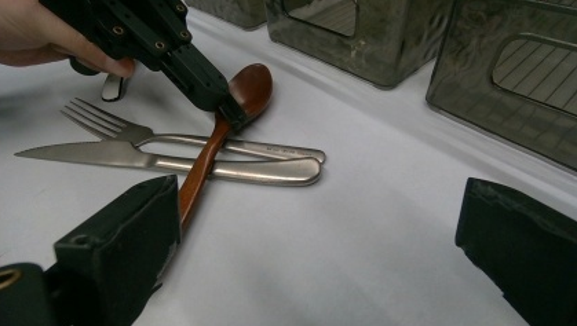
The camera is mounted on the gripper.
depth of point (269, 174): 17.9 cm
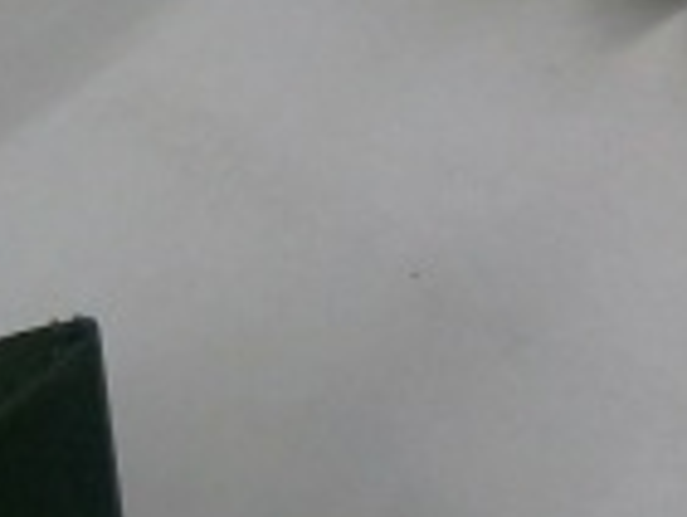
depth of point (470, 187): 16.6 cm
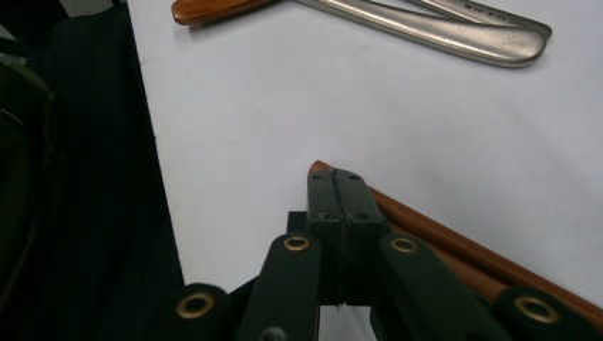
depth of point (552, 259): 9.8 cm
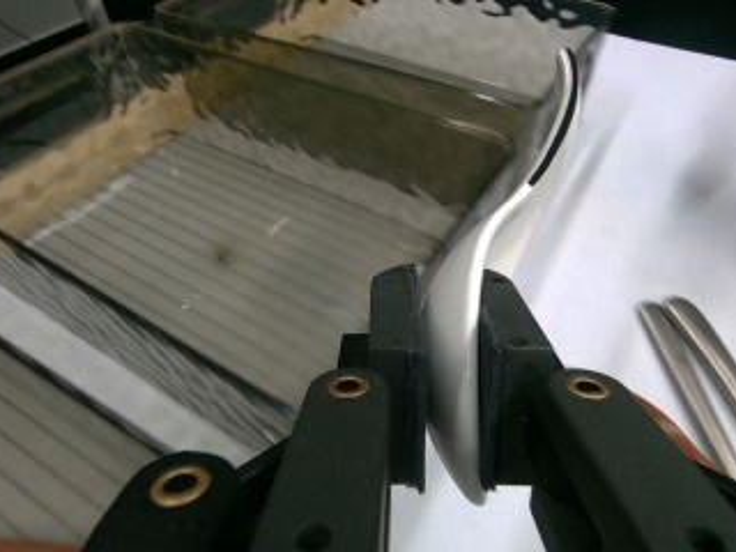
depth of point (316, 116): 27.8 cm
